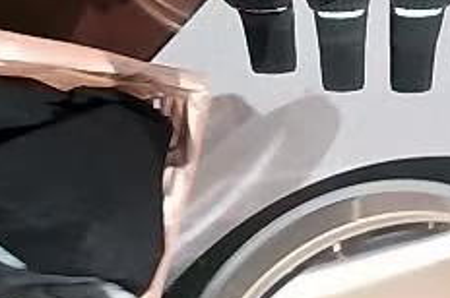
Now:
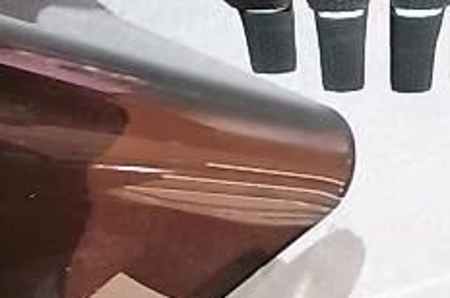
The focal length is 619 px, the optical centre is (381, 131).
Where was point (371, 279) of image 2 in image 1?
[350, 145]
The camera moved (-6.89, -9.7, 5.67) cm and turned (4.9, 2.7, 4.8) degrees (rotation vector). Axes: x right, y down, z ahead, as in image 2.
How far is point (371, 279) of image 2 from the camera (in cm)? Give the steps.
In image 1: (350, 145)
Lens distortion: small
Without the rotation = (350, 145) rotated by (-4.9, -2.7, -4.8) degrees = (324, 202)
Parallax in y = 202 - 279 = -77 px
Pixels from centre = 202 - 131 = 71 px
Depth = (focal length · move down - pixels from centre · move ahead) / parallax = (619 · (-9.7) - 71 · 5.67) / (-77) = (-6004.3 - 402.57) / (-77) = -6406.87 / (-77) = 83.2 cm
